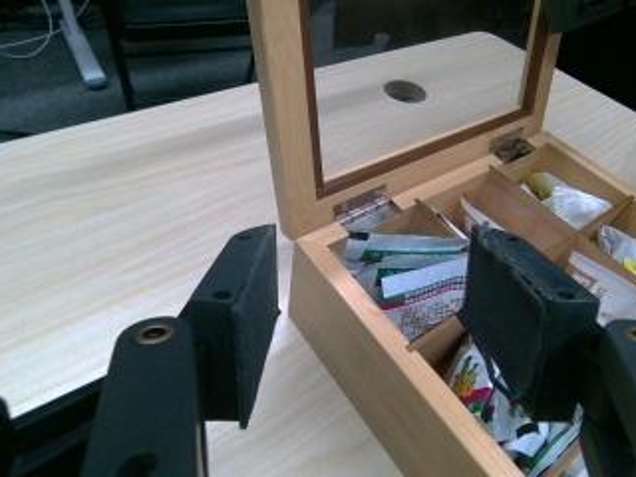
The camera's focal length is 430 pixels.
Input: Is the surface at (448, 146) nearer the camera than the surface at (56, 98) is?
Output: yes
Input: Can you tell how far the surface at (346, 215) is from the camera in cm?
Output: 24.1cm
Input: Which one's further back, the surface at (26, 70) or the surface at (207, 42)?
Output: the surface at (207, 42)
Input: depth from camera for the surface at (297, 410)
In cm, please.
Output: 24.2cm
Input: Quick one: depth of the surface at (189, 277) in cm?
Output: 29.4cm
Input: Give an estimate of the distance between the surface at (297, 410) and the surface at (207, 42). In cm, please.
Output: 185.8cm
